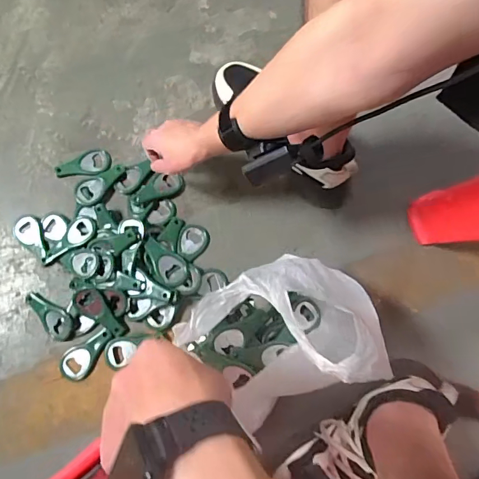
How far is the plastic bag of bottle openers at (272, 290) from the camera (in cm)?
47.9
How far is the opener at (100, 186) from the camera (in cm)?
68.2
